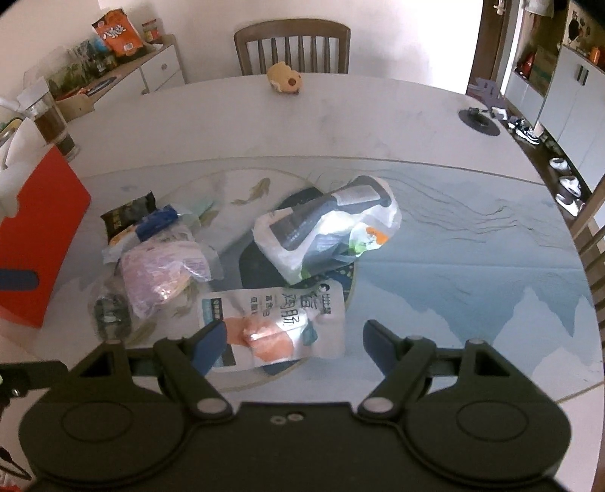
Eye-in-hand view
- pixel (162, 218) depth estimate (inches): 9.1
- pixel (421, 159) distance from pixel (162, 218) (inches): 11.7
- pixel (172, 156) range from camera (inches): 13.6
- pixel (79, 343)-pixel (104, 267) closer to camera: pixel (79, 343)
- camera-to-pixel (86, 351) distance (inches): 7.8
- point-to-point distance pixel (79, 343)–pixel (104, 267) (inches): 3.4
